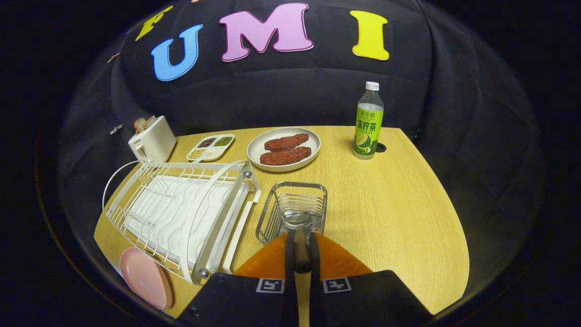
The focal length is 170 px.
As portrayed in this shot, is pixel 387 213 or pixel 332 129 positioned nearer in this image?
pixel 387 213

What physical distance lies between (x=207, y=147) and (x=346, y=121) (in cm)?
53.3

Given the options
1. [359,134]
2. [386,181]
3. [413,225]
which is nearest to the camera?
[413,225]

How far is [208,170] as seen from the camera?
0.401m

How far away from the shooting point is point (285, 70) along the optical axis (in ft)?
1.675

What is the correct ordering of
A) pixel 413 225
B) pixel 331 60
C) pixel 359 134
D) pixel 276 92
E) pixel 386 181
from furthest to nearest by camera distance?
pixel 276 92, pixel 331 60, pixel 359 134, pixel 386 181, pixel 413 225

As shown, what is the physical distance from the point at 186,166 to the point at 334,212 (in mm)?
327

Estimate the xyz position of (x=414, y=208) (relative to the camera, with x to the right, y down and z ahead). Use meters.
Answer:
(0.233, 0.096, 0.239)

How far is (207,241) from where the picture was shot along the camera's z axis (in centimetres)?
16.7

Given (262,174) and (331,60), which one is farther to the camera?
(331,60)

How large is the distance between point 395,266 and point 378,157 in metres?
0.301

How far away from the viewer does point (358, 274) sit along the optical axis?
68 millimetres

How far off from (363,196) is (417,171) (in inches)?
6.87

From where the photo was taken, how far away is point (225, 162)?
1.465ft

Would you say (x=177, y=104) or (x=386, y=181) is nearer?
(x=386, y=181)

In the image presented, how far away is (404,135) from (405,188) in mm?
270

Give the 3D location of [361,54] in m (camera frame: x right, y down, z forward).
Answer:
(0.241, -0.456, 0.434)

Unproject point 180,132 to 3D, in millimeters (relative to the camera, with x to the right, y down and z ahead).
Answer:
(-575, -186, 720)

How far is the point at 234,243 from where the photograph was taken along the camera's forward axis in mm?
222

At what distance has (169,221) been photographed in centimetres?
26.4

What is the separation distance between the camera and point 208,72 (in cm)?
51.7

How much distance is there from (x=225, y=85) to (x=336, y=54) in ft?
1.434

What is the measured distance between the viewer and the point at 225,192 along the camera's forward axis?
1.049ft
